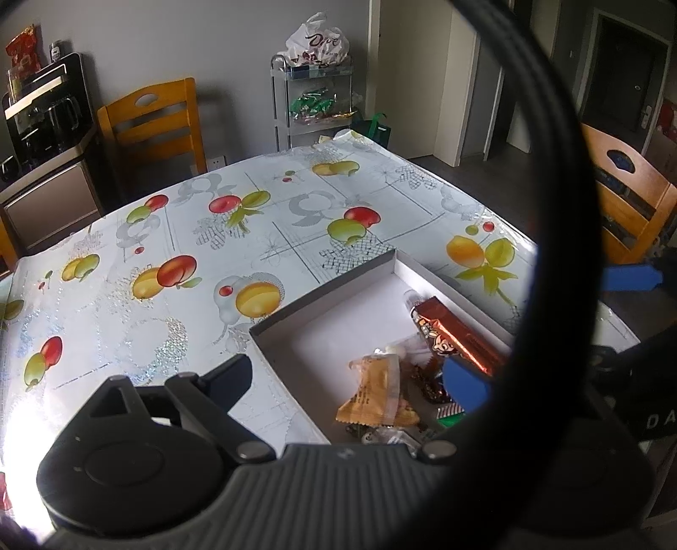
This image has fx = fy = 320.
How do the spot at (479, 141) and the spot at (109, 93) compare, which is closer to the camera? -> The spot at (109, 93)
How much larger is the depth of the spot at (447, 98) than that of the spot at (262, 124)? -> Approximately 64 cm
Would the spot at (484, 115) be farther from the viewpoint than the spot at (184, 175)? True or false? -> True
What's the distance from my viewpoint to the spot at (427, 158)? -> Approximately 232 cm
